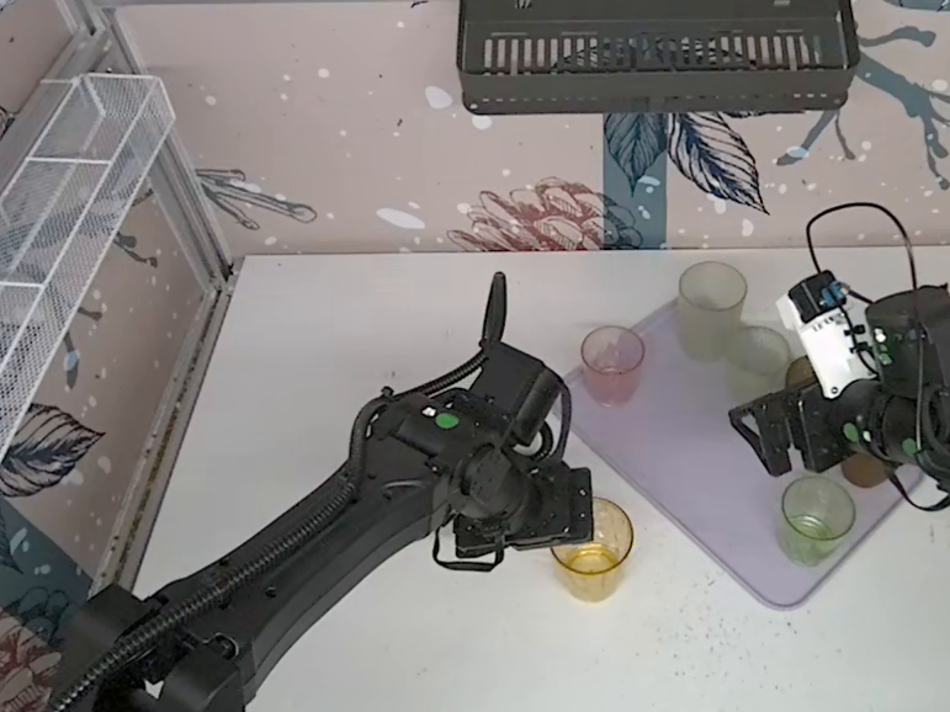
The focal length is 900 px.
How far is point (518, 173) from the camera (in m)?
1.172
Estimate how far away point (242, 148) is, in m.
1.126
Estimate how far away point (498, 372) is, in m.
0.678
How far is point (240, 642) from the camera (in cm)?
44.6
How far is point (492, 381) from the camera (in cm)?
67.6
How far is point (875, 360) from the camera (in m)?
0.619
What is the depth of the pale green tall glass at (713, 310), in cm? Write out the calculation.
Real span: about 12.8 cm
Edge pixels: (713, 259), (713, 362)
Apparent span = 362 - 259 = 103 px
Distance from the camera = focal length * real span / apparent span = 900 * 12.8 / 103 = 111.8 cm
